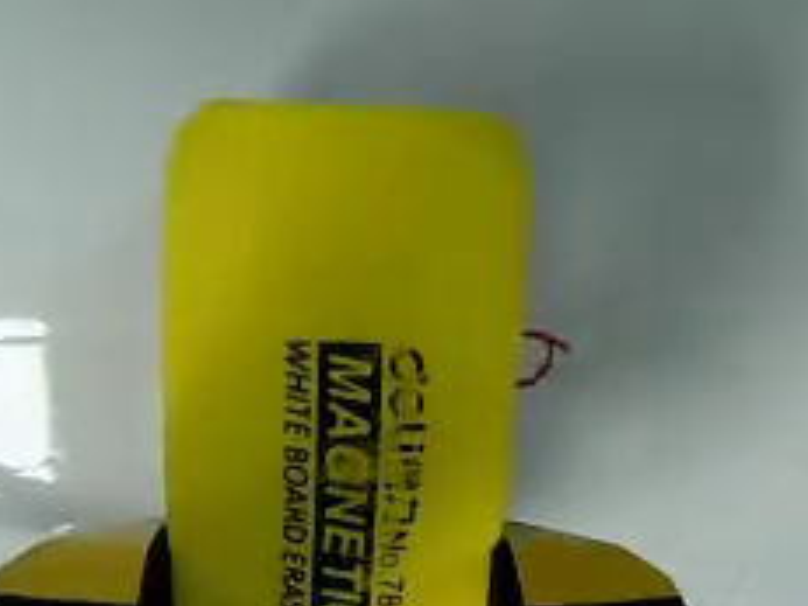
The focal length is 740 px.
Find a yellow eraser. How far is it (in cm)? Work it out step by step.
Position in the image: (348, 246)
Edges: (166, 444), (508, 444)
Size in pixels = 508 - 166 = 342 px
Real size: about 4.3 cm
Distance = focal length * real size / size in pixels = 740 * 4.3 / 342 = 9.3 cm
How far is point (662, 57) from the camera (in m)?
0.156
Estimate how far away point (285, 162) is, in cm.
8.8
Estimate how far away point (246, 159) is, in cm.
8.8
